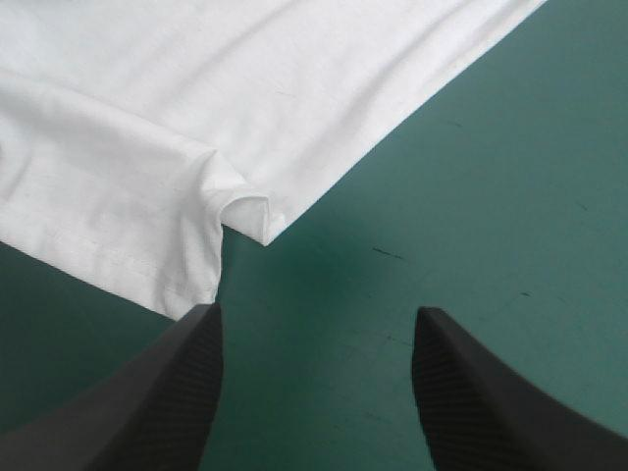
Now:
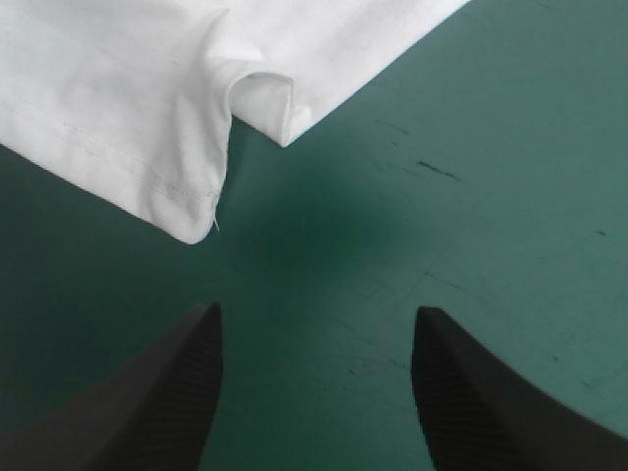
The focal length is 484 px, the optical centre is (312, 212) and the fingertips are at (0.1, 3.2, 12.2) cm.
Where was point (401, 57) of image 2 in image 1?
[350, 172]
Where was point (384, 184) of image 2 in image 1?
[347, 268]
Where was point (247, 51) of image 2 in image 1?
[232, 179]
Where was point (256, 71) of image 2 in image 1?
[239, 197]
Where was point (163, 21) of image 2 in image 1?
[167, 161]
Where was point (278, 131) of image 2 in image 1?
[260, 235]
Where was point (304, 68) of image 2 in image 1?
[277, 185]
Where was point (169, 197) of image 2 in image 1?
[178, 293]
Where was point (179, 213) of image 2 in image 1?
[186, 306]
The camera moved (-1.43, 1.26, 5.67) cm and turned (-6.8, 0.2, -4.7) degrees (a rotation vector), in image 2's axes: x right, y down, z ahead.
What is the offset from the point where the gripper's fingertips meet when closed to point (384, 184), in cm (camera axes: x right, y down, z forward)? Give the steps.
In image 1: (347, 268)
Lens distortion: small
Corrected for the turn = (347, 268) rotated by (6.8, -0.2, 4.7) degrees = (343, 213)
Shift in x = 343 − 384 = -41 px
Pixels from centre = 343 − 312 = 31 px
Depth = (focal length × move right − pixels from centre × move ahead) / shift = (484 × (-1.43) − 31 × 5.67) / (-41) = (-692.12 − 175.77) / (-41) = -867.89 / (-41) = 21.2 cm
Right of the camera = (x − centre x) × depth / focal length = (384 − 312) × 21.2 / 484 = 3.2 cm
Down from the camera = (y − centre y) × depth / focal length = (184 − 212) × 21.2 / 484 = -1.2 cm
From the fingertips = (right, down, depth) − fingertips = (3.2, -1.2, 21.2) − (0.1, 3.2, 12.2) = (3.1, -4.4, 9.0) cm
Between the fingers? no
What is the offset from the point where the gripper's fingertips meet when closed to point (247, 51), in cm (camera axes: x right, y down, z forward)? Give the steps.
In image 1: (232, 179)
Lens distortion: small
Corrected for the turn = (232, 179) rotated by (6.8, -0.2, 4.7) degrees = (234, 114)
Shift in y = 114 − 51 = 63 px
Pixels from centre = 114 − 212 = -98 px
Depth = (focal length × move down − pixels from centre × move ahead) / shift = (484 × 1.26 − (-98) × 5.67) / 63 = (609.84 − (-555.66)) / 63 = 1165.5 / 63 = 18.5 cm
Right of the camera = (x − centre x) × depth / focal length = (247 − 312) × 18.5 / 484 = -2.5 cm
Down from the camera = (y − centre y) × depth / focal length = (51 − 212) × 18.5 / 484 = -6.2 cm
From the fingertips = (right, down, depth) − fingertips = (-2.5, -6.2, 18.5) − (0.1, 3.2, 12.2) = (-2.6, -9.4, 6.3) cm
Between the fingers? no
